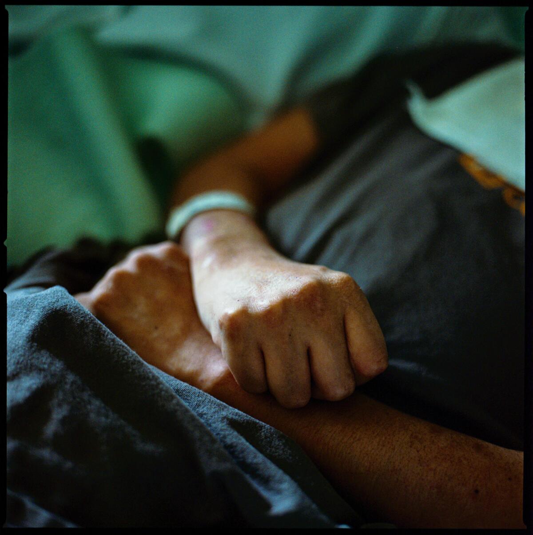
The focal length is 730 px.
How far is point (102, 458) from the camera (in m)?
0.368
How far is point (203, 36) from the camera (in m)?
0.655
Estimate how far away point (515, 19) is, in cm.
65.7
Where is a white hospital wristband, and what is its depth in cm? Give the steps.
Location: (205, 206)
Edge pixels: (167, 222), (243, 197)
Span in pixels = √((243 − 167)² + (222 − 197)²) = 80 px
True span ≈ 6.3 cm
Distance = focal length × true span ÷ span in pixels = 730 × 6.3 ÷ 80 = 57.5 cm
